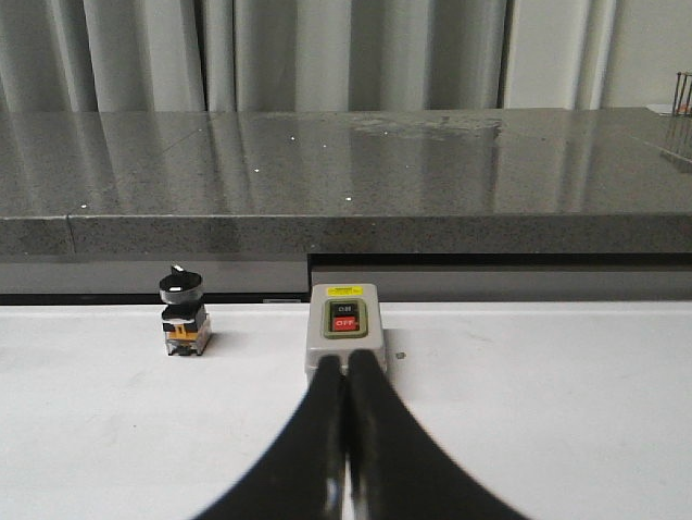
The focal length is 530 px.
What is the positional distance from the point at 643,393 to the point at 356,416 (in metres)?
0.404

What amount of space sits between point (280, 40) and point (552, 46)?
527 mm

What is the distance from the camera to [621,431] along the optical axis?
0.378 m

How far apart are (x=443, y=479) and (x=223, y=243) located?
46.7 centimetres

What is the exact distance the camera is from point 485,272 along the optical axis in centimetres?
53.7

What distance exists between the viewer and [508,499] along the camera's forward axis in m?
0.326

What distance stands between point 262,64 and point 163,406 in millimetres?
810

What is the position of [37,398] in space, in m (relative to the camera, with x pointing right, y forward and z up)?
(-0.234, 0.411, -0.105)

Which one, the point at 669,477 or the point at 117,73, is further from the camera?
the point at 117,73

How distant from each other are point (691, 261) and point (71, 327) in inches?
23.59

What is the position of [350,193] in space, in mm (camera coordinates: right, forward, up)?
(5, 571, 72)

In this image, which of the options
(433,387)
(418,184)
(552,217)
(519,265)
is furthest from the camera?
(418,184)

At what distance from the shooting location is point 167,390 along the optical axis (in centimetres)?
41.9

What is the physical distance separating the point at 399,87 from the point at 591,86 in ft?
1.234

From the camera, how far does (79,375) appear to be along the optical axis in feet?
1.431

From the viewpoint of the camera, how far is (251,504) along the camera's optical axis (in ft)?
0.210

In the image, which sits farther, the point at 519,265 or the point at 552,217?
the point at 519,265

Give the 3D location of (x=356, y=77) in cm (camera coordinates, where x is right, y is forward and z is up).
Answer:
(2.2, 107.0, 36.6)

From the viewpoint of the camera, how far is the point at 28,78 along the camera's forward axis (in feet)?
3.505

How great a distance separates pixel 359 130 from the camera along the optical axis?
2.946 ft

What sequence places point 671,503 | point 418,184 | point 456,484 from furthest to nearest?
point 418,184, point 671,503, point 456,484

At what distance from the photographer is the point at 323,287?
46.8cm

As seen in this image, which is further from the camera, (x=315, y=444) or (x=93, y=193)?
(x=93, y=193)
